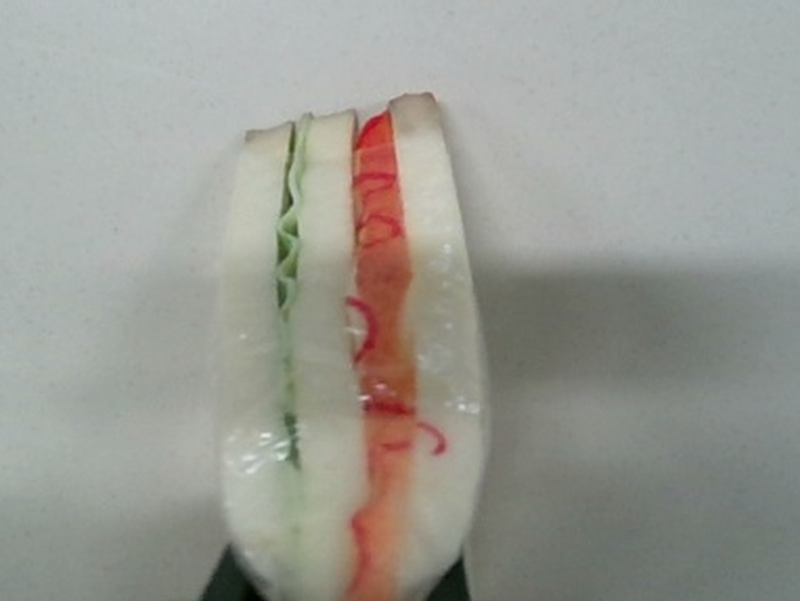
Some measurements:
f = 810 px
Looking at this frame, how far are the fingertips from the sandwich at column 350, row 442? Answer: 4.0 cm
